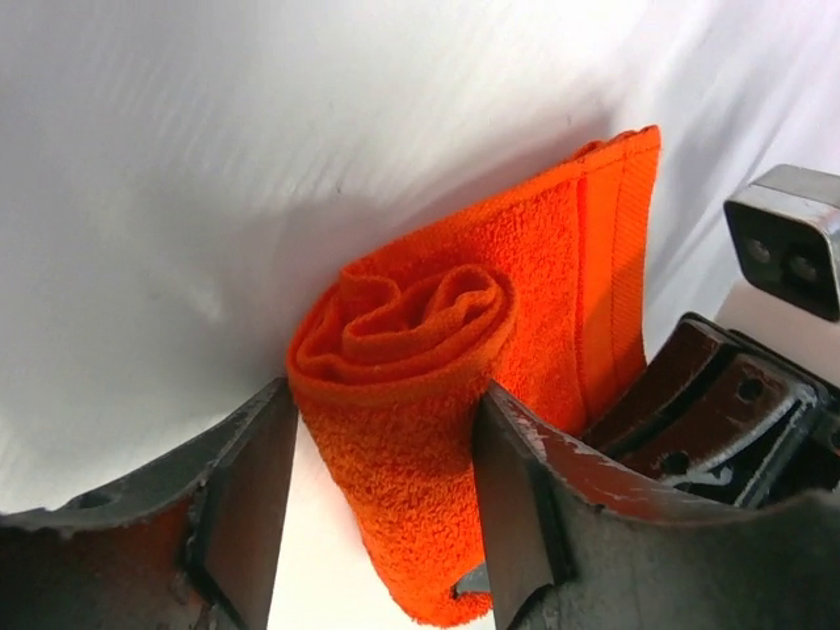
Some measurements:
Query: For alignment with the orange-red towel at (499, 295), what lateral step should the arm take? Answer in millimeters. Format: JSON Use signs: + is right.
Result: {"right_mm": 30}
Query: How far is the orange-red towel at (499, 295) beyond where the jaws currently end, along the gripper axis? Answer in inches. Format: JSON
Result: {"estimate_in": 0.5}
